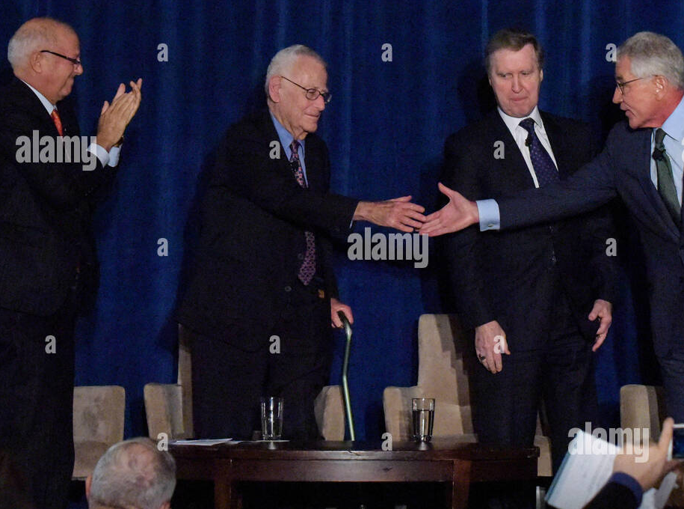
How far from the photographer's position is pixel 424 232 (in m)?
3.69

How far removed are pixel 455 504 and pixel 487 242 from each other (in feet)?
3.05

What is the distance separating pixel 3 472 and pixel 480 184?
2.49 metres

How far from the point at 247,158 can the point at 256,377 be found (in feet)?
2.31

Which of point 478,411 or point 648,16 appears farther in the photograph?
point 648,16

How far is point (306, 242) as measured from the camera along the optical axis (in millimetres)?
3931

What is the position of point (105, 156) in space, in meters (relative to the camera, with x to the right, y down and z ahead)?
(-0.73, -0.30, 3.73)

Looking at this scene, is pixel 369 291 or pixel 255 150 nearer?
pixel 255 150

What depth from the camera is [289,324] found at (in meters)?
3.87

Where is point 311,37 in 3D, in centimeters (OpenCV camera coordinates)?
(-12, -86, 471)

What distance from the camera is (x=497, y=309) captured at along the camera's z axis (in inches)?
149

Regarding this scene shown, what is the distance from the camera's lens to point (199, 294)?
3.82 m

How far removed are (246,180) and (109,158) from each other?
1.42ft

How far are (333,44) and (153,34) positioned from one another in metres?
0.72

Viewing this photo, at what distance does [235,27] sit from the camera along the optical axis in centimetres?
475

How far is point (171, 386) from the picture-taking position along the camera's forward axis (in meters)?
4.46

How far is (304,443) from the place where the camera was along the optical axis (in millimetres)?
3586

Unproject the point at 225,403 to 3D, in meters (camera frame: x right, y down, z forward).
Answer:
(-0.37, 0.47, 3.78)

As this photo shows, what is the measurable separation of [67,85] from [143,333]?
4.06 feet

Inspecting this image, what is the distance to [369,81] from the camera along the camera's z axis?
468cm

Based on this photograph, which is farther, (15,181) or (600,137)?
(600,137)
